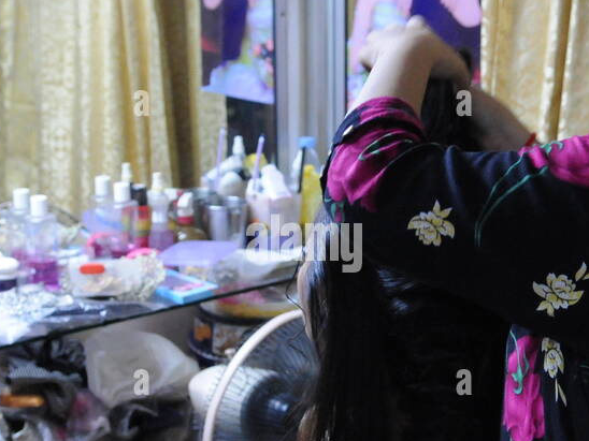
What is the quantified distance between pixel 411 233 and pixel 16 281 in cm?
124

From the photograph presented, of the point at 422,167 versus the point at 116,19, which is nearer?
the point at 422,167

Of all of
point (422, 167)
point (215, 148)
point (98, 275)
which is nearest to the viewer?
point (422, 167)

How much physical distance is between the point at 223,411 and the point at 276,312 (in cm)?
75

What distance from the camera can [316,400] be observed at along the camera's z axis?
1.04m

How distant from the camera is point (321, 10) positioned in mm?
2367

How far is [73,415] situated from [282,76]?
0.93 metres

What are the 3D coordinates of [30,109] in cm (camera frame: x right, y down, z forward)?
(-49, -21, 190)

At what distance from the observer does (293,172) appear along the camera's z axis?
2290mm

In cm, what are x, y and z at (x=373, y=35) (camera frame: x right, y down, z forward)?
(8, -19, 106)

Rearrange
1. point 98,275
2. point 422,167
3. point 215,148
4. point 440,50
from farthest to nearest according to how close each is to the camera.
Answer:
1. point 215,148
2. point 98,275
3. point 440,50
4. point 422,167

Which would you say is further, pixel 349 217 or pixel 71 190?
pixel 71 190

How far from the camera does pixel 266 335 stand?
130 cm

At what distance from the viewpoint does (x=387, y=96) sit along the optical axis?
35.3 inches

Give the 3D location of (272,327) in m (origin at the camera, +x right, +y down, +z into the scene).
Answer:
(-0.03, 0.14, 1.30)

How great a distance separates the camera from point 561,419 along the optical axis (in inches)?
33.3

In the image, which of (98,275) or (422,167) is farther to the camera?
(98,275)

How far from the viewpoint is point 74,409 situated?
189 centimetres

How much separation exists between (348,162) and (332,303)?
0.78 feet

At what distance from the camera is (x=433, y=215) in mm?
773

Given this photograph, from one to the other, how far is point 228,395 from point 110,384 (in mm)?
716

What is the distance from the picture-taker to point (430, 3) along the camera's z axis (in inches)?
85.5

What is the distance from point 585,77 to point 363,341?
1003 mm
